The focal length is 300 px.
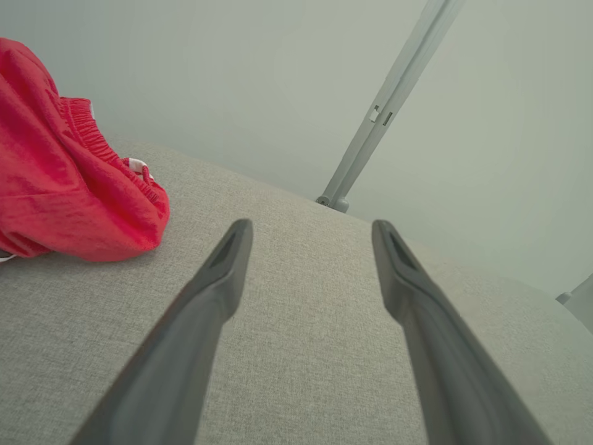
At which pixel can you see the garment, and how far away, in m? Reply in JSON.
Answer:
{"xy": [18, 167], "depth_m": 0.186}

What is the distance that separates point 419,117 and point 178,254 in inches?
25.97

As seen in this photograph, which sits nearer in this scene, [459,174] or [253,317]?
[253,317]

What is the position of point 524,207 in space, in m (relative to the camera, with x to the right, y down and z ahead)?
(0.672, -0.045, 0.863)

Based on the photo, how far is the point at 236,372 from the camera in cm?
21.8

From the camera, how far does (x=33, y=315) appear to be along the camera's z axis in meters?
0.19

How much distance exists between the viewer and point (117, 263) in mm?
246

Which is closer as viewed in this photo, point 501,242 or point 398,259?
point 398,259

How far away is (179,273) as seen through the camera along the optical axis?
26.2cm

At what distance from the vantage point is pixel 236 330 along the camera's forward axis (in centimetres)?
24.2

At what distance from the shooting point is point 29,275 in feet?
0.69

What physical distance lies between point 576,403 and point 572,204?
75.9cm

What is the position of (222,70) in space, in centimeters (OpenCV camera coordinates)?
(-15.9, -32.7, 63.9)

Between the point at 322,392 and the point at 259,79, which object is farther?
the point at 259,79

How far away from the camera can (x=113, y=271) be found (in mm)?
239

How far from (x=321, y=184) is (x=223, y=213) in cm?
48.5

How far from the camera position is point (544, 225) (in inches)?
35.46
